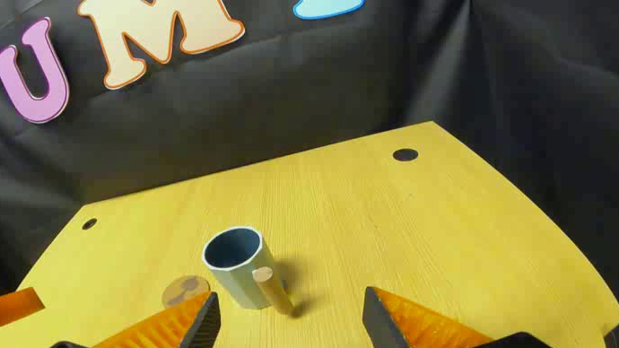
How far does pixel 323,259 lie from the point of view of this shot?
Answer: Around 365 millimeters.
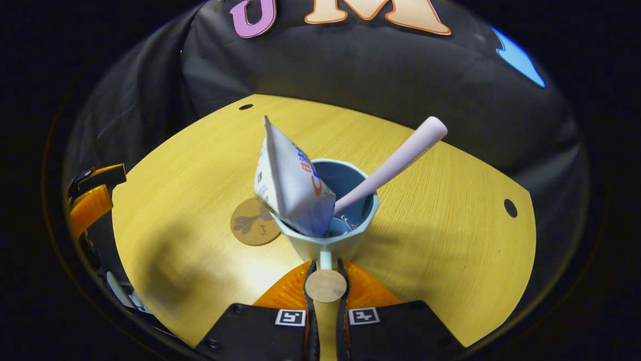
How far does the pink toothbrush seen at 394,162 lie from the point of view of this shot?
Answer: Around 81 millimeters.
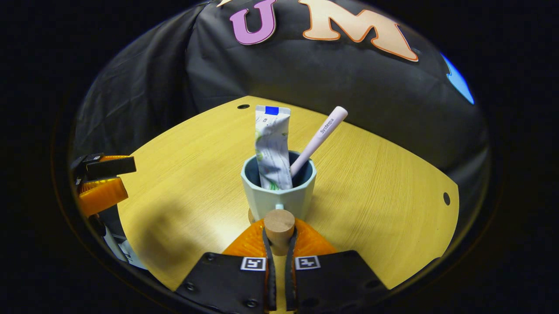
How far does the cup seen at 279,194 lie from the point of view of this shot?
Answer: Around 99 millimeters.
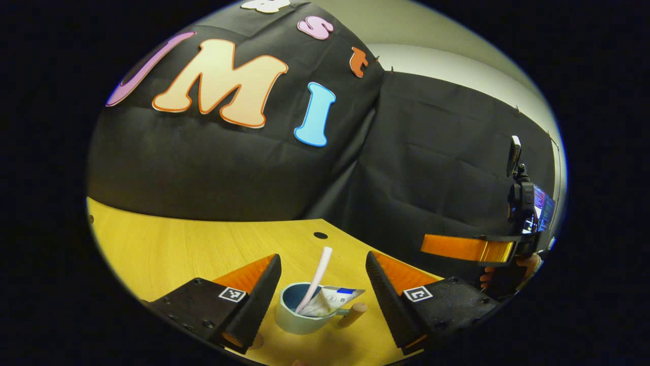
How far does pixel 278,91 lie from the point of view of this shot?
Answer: Around 421 millimeters.
